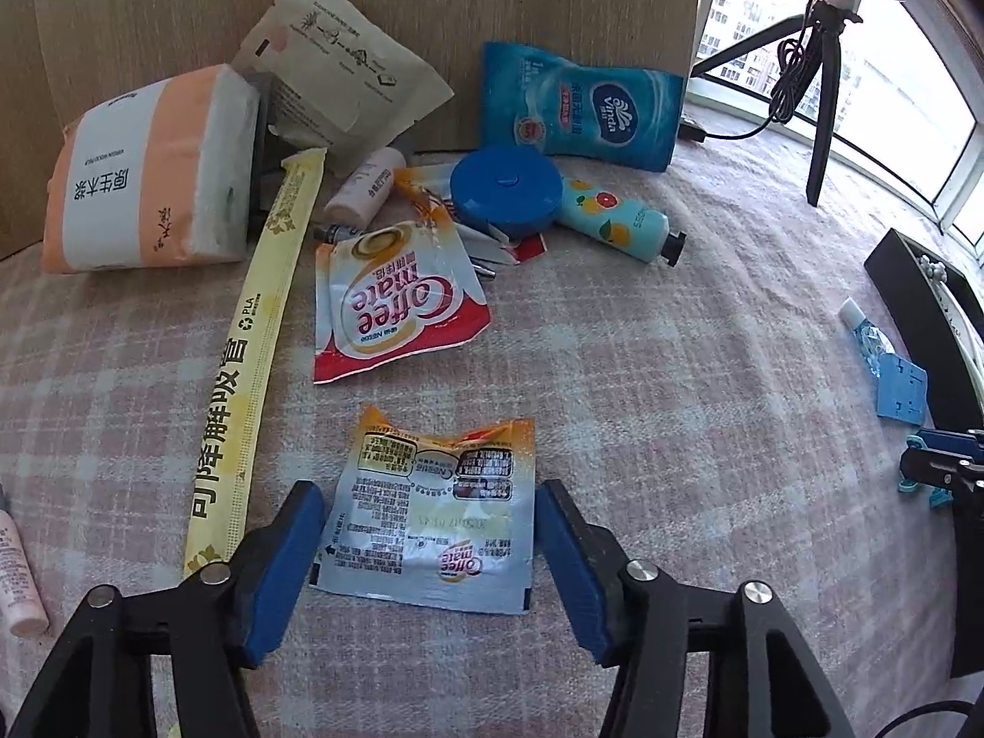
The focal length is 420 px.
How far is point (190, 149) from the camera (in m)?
0.124
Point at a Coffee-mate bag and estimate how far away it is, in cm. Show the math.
Pixel: (396, 298)
Opposite edges: (316, 291), (465, 248)
Apparent size = √((465 - 316)² + (291 - 248)²) = 155 px
Real size ≈ 5.7 cm
Depth = focal length × real size / apparent size = 420 × 5.7 / 155 = 15.4 cm
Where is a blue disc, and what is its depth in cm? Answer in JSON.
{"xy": [505, 188], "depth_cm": 16.4}
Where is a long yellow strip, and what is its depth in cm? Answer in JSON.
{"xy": [252, 359], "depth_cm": 12.9}
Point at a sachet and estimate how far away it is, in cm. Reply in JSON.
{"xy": [433, 524], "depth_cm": 11.6}
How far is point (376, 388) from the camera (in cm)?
14.1
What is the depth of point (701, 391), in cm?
14.0
